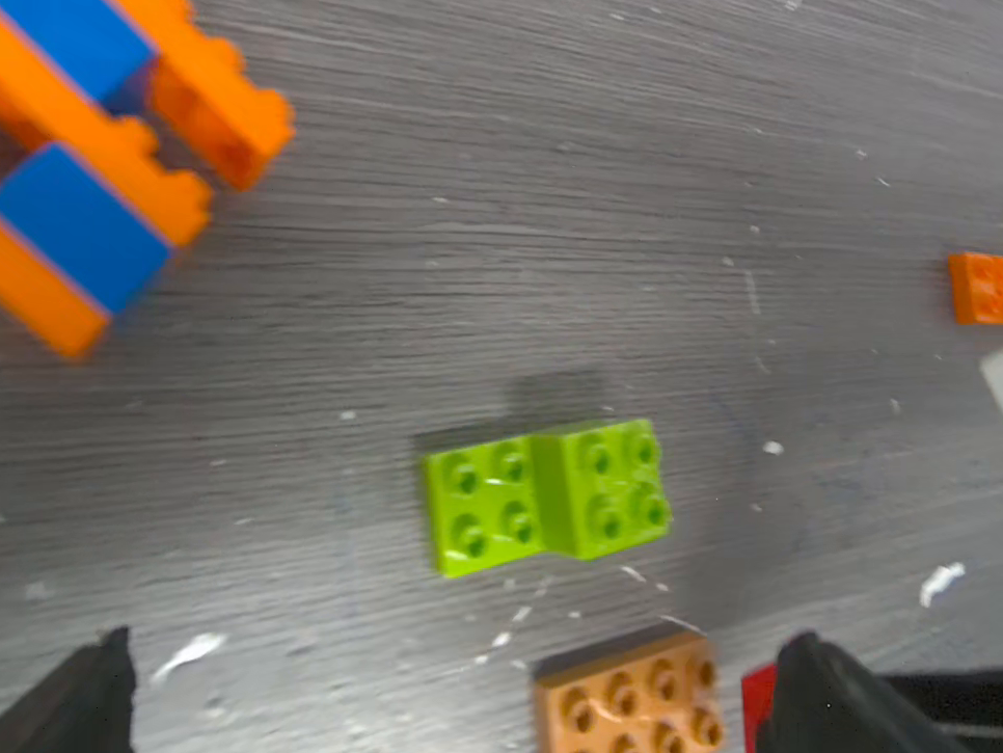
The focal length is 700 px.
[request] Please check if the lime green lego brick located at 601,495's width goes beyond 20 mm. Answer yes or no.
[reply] yes
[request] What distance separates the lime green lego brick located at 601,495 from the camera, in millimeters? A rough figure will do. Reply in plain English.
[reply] The distance between the lens and the lime green lego brick located at 601,495 is 193 mm.
